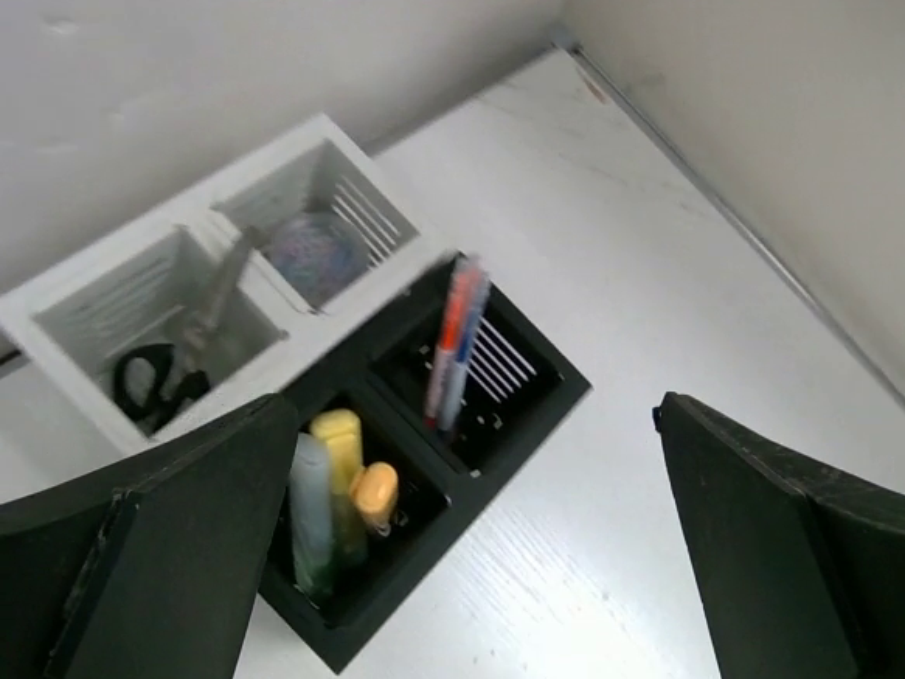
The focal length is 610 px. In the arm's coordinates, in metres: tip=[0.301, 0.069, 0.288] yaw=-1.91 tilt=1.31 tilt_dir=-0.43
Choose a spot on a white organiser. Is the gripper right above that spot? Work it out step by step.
White organiser: at (112, 299)
Spot straight below the gripper: (376, 500)
Error right in the image: about -0.134 m
Error up in the image: about 0.092 m
Image right, in the arm's axes = (cos(yaw), sin(yaw)) = (cos(-1.91), sin(-1.91)) = (-0.333, -0.943)
Image up, in the arm's axes = (-sin(yaw), cos(yaw)) = (0.943, -0.333)
Move = error right * image right + error up * image up = -0.134 * (-0.333, -0.943) + 0.092 * (0.943, -0.333) = (0.131, 0.096) m
Goal = tip + move = (0.301, 0.069) + (0.131, 0.096) = (0.432, 0.165) m
Distance to move = sqrt(0.131^2 + 0.096^2) = 0.162 m
Lined up (within 0.02 m)? 0.162 >= 0.02, so no
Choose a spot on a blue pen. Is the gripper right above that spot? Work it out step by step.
Blue pen: at (457, 373)
Spot straight below the gripper: (376, 500)
Error right in the image: about 0.041 m
Error up in the image: about 0.073 m
Image right, in the arm's axes = (cos(yaw), sin(yaw)) = (cos(-1.91), sin(-1.91)) = (-0.333, -0.943)
Image up, in the arm's axes = (-sin(yaw), cos(yaw)) = (0.943, -0.333)
Move = error right * image right + error up * image up = 0.041 * (-0.333, -0.943) + 0.073 * (0.943, -0.333) = (0.055, -0.063) m
Goal = tip + move = (0.301, 0.069) + (0.055, -0.063) = (0.356, 0.006) m
Distance to move = sqrt(0.055^2 + (-0.063)^2) = 0.084 m
Lined up (within 0.02 m)? 0.084 >= 0.02, so no
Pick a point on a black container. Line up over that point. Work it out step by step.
Black container: at (522, 389)
Spot straight below the gripper: (376, 500)
Error right in the image: about 0.088 m
Error up in the image: about 0.075 m
Image right, in the arm's axes = (cos(yaw), sin(yaw)) = (cos(-1.91), sin(-1.91)) = (-0.333, -0.943)
Image up, in the arm's axes = (-sin(yaw), cos(yaw)) = (0.943, -0.333)
Move = error right * image right + error up * image up = 0.088 * (-0.333, -0.943) + 0.075 * (0.943, -0.333) = (0.041, -0.108) m
Goal = tip + move = (0.301, 0.069) + (0.041, -0.108) = (0.342, -0.039) m
Distance to move = sqrt(0.041^2 + (-0.108)^2) = 0.116 m
Already lined up (within 0.02 m)? 0.116 >= 0.02, so no
